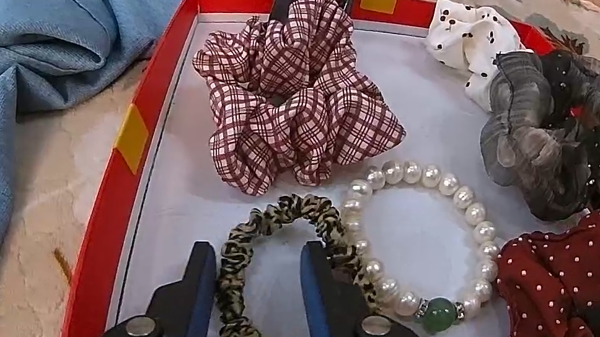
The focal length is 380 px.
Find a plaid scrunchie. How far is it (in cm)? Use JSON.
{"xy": [300, 106], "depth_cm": 13.5}
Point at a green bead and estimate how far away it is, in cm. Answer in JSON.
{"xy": [439, 315], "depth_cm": 11.0}
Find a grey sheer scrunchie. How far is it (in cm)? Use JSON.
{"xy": [573, 137], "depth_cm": 12.7}
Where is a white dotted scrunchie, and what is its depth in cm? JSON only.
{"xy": [473, 38], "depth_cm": 18.4}
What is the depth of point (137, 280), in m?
0.13
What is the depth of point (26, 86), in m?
0.17
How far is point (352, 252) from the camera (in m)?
0.12
